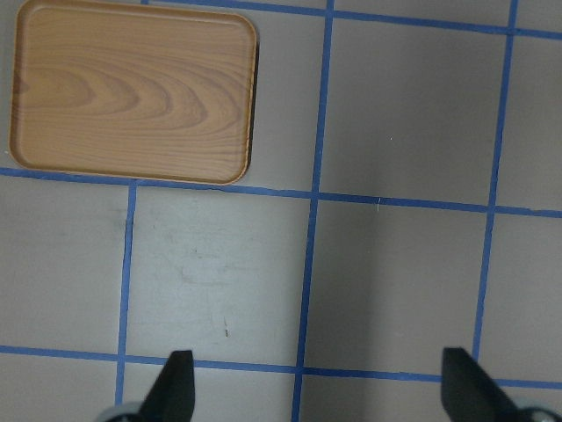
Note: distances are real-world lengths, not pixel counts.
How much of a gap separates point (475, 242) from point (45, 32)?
632 mm

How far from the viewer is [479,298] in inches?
21.89

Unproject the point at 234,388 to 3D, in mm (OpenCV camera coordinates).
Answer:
(-69, 242, 552)

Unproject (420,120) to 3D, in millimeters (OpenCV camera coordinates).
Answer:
(181, -120, 543)

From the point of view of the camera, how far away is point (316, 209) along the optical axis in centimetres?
54.5

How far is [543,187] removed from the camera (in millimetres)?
551

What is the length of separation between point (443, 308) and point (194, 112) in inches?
16.76

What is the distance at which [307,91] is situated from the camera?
53.8cm

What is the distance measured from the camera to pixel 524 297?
55.8cm

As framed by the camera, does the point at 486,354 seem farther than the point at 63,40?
Yes

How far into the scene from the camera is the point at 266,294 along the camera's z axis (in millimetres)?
548

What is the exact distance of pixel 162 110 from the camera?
0.532 meters

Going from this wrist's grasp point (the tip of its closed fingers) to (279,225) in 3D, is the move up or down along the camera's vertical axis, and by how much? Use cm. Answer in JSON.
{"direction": "up", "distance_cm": 3.8}

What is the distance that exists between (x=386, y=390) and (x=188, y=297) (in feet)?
0.986

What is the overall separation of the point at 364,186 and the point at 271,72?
0.640 feet

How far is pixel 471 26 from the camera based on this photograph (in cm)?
53.9

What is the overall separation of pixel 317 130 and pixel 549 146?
0.316 metres

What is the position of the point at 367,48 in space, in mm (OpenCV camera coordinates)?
(109, -213, 537)

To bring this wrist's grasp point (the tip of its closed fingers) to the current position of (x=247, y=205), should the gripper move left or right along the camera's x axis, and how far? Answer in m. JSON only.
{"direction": "left", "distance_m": 0.062}

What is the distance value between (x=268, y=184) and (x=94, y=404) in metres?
0.381

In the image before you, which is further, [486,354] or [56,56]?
[486,354]

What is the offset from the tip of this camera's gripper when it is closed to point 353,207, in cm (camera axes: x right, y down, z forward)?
(8.0, -6.2, 38.5)

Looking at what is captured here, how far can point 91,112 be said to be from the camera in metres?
0.530

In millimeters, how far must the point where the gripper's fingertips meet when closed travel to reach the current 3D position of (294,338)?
408
